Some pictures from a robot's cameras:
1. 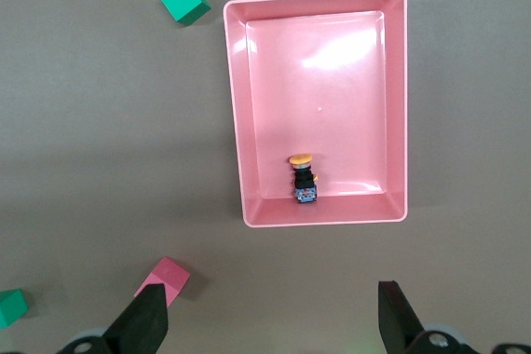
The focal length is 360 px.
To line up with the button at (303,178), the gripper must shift right.
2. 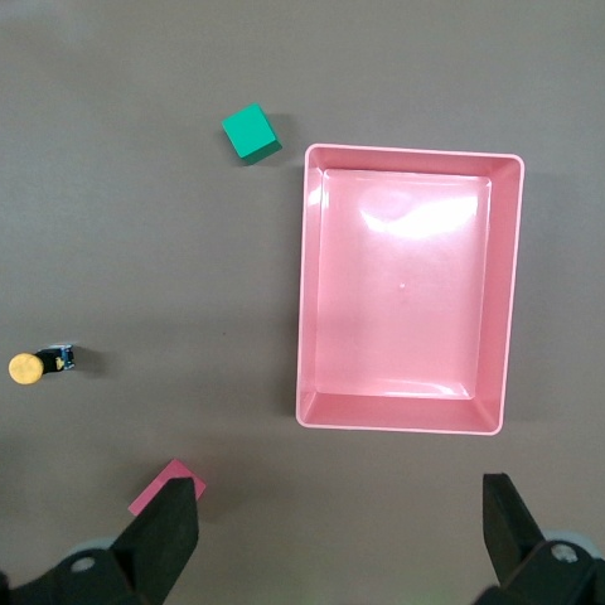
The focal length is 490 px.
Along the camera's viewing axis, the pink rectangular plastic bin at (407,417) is 60cm out.
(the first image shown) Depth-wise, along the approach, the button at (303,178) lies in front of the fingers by 43cm.
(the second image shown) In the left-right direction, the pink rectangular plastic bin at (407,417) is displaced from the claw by 6cm right.
